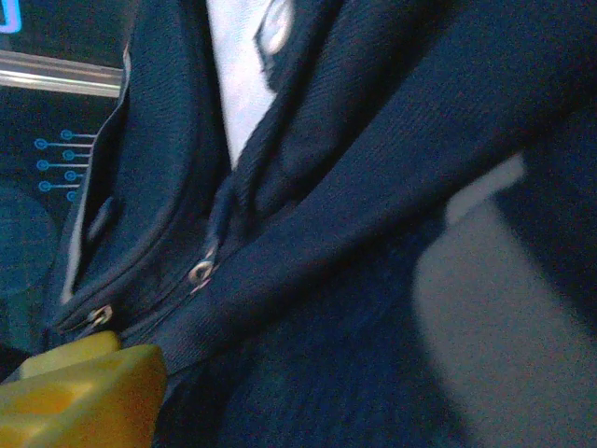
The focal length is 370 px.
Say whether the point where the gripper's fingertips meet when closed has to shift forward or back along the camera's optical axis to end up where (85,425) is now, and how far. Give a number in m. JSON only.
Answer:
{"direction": "back", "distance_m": 0.033}

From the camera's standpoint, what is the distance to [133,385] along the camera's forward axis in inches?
2.97

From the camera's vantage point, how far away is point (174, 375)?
0.12m

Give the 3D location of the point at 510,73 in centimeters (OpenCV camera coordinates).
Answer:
(4.0, -3.0, 6.9)

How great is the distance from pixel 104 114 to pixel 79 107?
0.135 ft

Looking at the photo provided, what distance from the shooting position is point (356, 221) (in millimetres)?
90

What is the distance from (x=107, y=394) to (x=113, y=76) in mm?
741

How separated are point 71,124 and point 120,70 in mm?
133

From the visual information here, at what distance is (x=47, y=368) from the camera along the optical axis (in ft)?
0.47

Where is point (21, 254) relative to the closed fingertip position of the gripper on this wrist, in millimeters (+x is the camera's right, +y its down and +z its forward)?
(-455, 9, 496)

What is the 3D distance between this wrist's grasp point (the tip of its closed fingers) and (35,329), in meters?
0.67

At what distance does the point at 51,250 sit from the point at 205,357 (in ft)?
2.08

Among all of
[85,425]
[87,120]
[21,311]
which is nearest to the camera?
[85,425]

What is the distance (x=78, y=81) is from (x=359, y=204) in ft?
2.39

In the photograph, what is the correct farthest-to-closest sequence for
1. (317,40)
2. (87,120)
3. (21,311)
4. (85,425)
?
(87,120)
(21,311)
(317,40)
(85,425)

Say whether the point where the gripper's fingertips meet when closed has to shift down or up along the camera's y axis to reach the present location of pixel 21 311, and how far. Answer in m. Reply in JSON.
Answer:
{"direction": "down", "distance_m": 0.100}

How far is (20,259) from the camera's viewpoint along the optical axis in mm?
587

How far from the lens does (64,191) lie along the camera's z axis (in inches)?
24.86

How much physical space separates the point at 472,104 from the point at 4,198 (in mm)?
724

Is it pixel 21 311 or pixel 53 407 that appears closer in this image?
pixel 53 407

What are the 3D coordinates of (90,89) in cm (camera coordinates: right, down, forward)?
(-37.8, -25.0, 65.2)

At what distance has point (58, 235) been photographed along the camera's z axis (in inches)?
24.36

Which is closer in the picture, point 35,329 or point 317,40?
point 317,40

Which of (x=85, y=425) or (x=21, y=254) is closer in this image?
(x=85, y=425)

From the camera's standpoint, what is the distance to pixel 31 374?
0.14 m

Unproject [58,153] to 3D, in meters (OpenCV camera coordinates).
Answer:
(-0.422, -0.130, 0.632)

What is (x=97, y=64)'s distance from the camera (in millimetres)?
642
